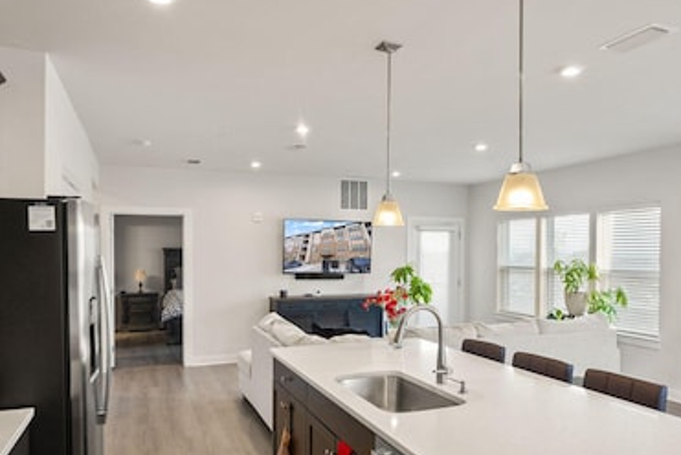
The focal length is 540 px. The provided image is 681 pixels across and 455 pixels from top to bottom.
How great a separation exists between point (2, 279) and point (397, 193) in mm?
6665

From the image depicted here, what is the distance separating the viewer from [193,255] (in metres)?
7.23

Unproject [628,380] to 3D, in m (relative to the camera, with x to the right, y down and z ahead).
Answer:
(1.30, 0.69, 2.31)

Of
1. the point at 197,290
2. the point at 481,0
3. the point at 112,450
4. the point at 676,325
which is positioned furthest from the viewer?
the point at 197,290

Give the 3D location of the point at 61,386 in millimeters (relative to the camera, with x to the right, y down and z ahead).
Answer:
(-1129, 653, 2280)

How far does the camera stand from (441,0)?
2.41 meters

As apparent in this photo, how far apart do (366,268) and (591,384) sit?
5.56 meters

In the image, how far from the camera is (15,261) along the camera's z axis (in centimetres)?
227

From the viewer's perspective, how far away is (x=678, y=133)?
476 cm

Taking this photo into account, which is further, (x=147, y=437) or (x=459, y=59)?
(x=147, y=437)

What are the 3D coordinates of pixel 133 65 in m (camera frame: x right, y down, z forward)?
(-1.21, -0.95, 3.36)

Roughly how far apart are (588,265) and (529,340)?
7.75 ft

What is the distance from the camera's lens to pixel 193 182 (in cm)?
731

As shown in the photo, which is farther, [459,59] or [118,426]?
[118,426]

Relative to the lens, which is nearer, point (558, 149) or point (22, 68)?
point (22, 68)

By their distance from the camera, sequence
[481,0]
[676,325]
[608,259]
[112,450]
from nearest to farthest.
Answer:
[481,0]
[112,450]
[676,325]
[608,259]

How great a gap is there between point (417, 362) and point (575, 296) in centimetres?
361

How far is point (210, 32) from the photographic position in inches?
111

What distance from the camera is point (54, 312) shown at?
2.27 meters

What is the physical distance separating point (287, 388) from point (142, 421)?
2341mm

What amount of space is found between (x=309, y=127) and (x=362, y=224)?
3.32 m

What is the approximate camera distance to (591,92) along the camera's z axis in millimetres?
3667

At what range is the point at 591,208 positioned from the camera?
6341 mm
